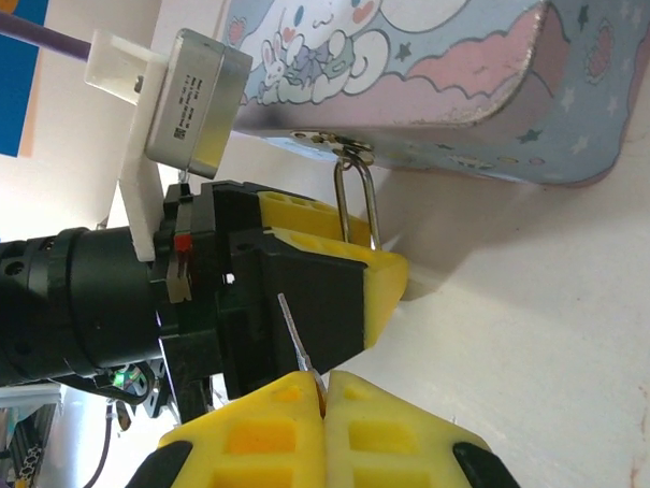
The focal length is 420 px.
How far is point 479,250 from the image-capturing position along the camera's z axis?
0.174 metres

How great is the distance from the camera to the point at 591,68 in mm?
111

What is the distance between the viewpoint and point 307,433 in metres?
0.066

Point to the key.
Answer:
[295, 332]

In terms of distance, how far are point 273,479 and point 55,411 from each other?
0.818 m

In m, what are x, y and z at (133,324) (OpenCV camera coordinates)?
(-0.070, 0.029, 0.152)

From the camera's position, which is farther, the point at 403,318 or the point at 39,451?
the point at 39,451

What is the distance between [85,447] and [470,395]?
1.902 feet

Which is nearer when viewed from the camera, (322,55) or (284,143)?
(322,55)

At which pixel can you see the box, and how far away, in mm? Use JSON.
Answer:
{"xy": [437, 73], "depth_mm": 109}

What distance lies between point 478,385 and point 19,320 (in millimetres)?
171

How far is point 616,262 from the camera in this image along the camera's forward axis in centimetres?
13.7

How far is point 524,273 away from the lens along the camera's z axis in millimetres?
158

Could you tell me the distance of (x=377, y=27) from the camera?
0.427ft

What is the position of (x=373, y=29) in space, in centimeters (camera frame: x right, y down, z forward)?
(1.5, -6.7, 13.1)

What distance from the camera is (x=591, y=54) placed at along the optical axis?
0.359 ft

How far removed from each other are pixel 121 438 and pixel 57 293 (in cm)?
38.8

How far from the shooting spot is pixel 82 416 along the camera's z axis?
587 millimetres

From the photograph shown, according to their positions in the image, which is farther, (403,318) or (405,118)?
(403,318)
